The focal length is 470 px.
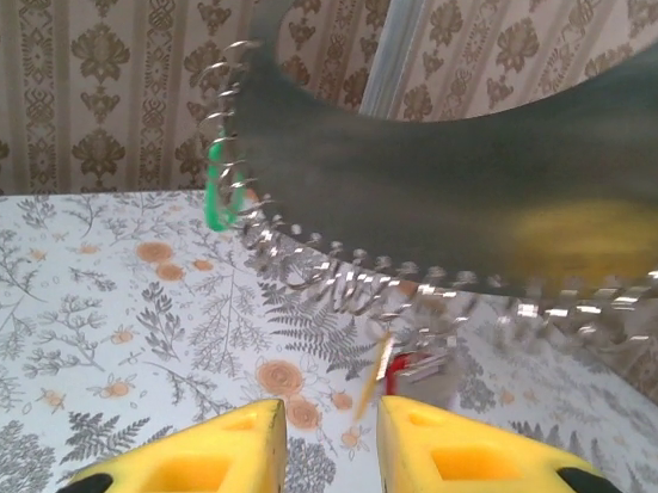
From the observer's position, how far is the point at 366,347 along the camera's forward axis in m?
0.47

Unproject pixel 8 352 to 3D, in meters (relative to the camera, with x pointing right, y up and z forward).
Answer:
(-0.250, -0.083, 0.360)

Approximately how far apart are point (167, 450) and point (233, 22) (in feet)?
2.27

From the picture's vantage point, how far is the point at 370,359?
1.513 ft

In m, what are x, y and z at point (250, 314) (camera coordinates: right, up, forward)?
(-0.080, -0.069, 0.472)

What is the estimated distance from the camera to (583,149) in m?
0.12

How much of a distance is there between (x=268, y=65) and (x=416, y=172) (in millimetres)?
69

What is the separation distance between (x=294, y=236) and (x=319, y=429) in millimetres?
254

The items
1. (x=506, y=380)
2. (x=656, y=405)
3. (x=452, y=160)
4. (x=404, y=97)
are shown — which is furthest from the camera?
(x=404, y=97)

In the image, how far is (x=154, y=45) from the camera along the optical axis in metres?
0.62

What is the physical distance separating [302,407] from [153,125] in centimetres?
48.2

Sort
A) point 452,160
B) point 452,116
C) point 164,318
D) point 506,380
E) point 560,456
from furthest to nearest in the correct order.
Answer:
point 452,116
point 506,380
point 164,318
point 452,160
point 560,456

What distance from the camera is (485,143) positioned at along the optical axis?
0.440 feet

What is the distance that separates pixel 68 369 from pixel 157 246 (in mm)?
194

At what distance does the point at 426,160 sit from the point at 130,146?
62.9cm

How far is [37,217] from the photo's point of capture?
0.52 meters

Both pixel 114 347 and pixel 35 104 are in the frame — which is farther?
pixel 35 104

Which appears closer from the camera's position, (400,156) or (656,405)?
(400,156)

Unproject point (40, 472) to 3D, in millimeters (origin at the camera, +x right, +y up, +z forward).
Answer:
(-183, -143, 292)

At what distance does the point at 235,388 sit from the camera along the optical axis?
0.39 m

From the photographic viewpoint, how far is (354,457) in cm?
36.1

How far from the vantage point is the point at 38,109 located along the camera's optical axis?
0.58 metres

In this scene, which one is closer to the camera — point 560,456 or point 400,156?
point 560,456
